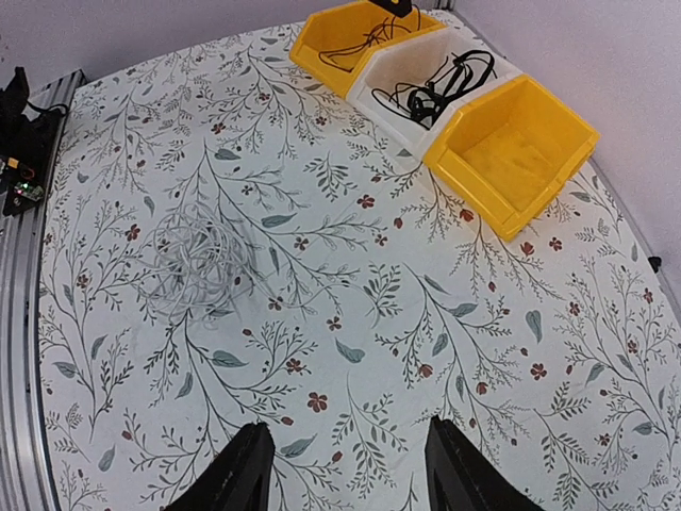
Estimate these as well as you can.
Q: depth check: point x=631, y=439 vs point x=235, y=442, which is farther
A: point x=631, y=439
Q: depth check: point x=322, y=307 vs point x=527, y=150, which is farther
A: point x=527, y=150
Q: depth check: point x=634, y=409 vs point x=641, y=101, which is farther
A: point x=641, y=101
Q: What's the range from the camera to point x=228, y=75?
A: 460 millimetres
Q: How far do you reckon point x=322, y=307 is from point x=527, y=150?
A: 318 millimetres
